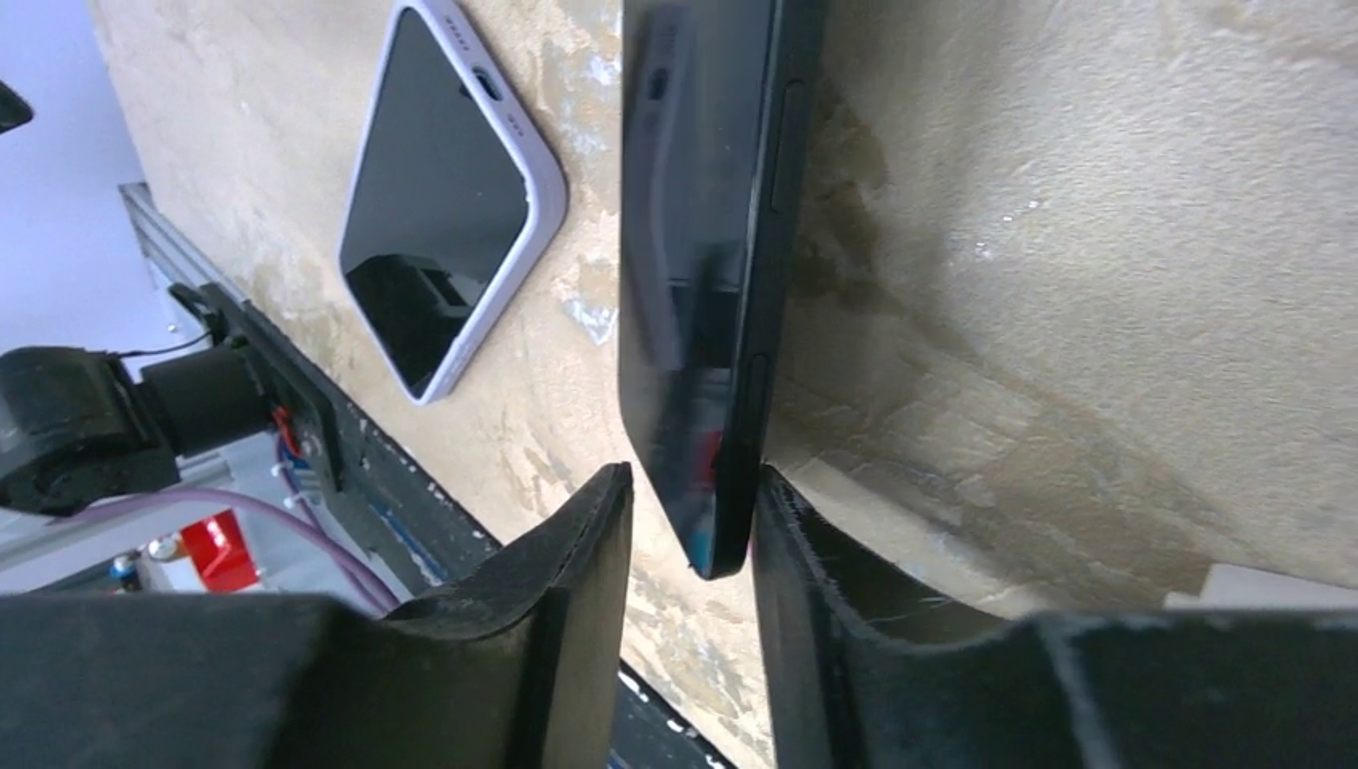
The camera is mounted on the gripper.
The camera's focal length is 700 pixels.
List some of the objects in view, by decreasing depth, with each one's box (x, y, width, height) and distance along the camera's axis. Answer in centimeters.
1. red plastic object: [181, 509, 78, 84], 114.7 cm
2. white smartphone: [338, 0, 229, 405], 20.4 cm
3. white object: [338, 0, 229, 405], 17.8 cm
4. white object: [1164, 564, 194, 46], 10.4 cm

